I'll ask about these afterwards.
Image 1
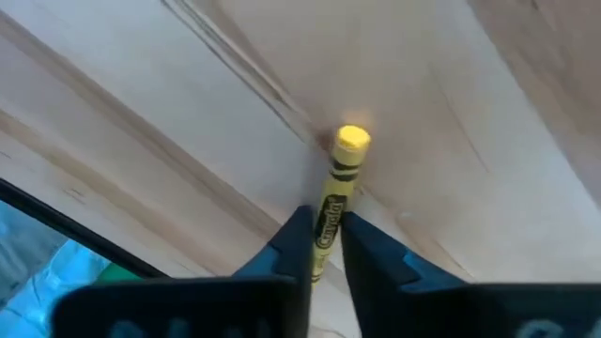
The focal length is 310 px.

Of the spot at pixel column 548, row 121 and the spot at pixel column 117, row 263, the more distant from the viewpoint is the spot at pixel column 117, row 263.
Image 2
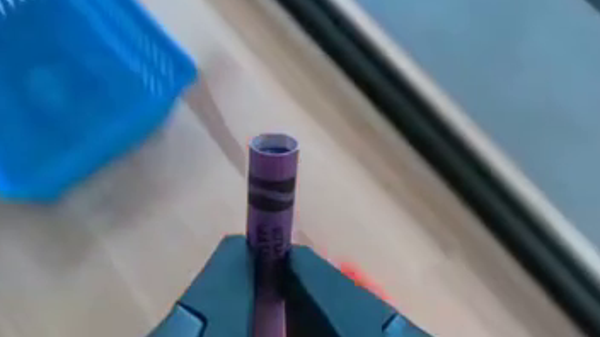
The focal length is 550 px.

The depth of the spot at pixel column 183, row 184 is 31.1 centimetres.
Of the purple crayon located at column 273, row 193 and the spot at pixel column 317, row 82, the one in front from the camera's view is the purple crayon located at column 273, row 193.
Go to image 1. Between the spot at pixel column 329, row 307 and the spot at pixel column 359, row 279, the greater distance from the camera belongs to the spot at pixel column 329, row 307.
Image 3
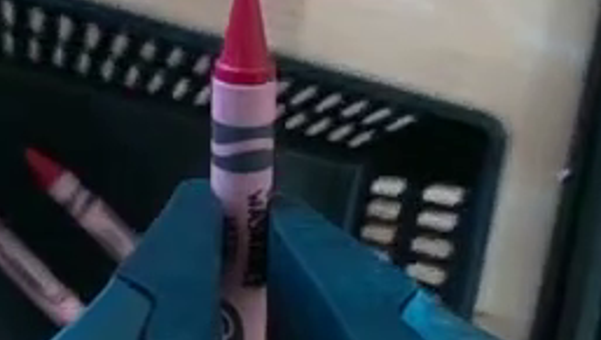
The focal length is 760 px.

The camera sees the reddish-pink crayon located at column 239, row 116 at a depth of 9.5 centimetres.
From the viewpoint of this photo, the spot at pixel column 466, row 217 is 20.0 centimetres away.
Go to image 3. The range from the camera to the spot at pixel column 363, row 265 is 8.5 centimetres.
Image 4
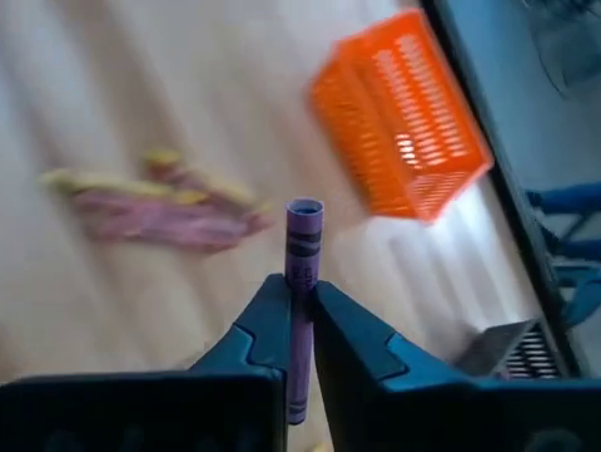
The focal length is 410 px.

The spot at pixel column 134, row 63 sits 25.9 centimetres from the camera.
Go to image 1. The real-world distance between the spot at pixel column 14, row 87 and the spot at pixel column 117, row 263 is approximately 7.9 centimetres.
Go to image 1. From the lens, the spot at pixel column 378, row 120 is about 6.7 centimetres away.
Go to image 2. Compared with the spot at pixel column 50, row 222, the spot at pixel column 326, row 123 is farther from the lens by 5.9 centimetres.
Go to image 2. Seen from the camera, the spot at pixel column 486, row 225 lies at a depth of 33.7 centimetres.
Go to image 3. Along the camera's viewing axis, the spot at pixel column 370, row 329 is 7.1 centimetres out.
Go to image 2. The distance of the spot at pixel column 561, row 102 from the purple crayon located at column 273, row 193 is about 154.7 centimetres.
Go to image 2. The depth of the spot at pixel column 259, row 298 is 9.9 centimetres.
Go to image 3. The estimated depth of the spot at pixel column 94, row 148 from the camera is 21.4 centimetres.
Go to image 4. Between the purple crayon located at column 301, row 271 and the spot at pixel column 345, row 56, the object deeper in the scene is the spot at pixel column 345, row 56.
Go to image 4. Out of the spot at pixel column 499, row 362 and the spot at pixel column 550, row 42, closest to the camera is the spot at pixel column 499, row 362.
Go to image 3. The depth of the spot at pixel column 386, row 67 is 24.8 centimetres.
